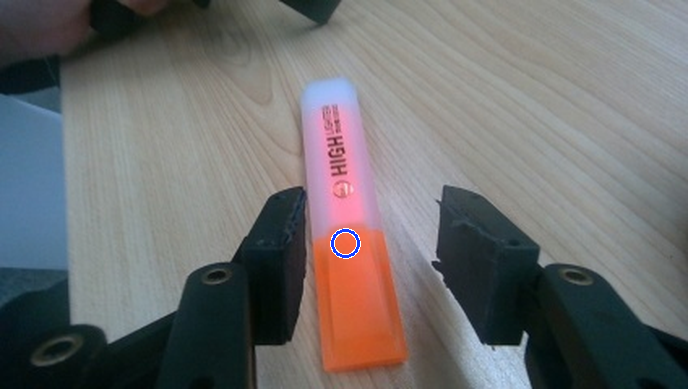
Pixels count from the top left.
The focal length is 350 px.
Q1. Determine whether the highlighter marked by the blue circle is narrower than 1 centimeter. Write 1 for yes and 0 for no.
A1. 0

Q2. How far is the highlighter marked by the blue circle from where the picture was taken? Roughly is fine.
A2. 11 centimeters.

